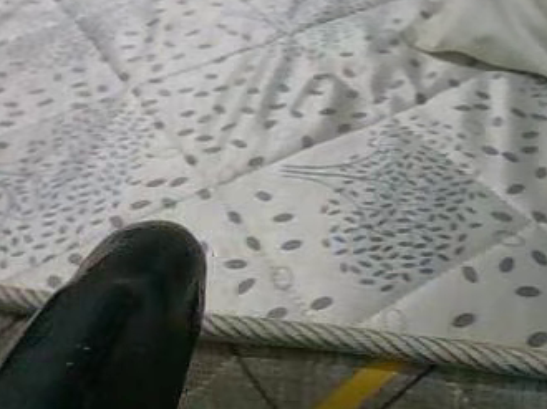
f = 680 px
Q: If I drew a straight line from pixel 140,336 to pixel 450,302, how long would it be? Measure in centimeters. Leave out the unit.
A: 19
Q: What distance separates pixel 448,313 from the camera? Measure in centimeters. Leave out the unit.
A: 24
Q: Tell me if pixel 140,336 is farther away than pixel 133,35. Yes or no?
A: no
Q: For pixel 450,302 and pixel 435,37, whose distance to the camera is larger?
A: pixel 435,37
Q: Distance from camera: which is greater, pixel 506,209 or pixel 372,365?
A: pixel 506,209
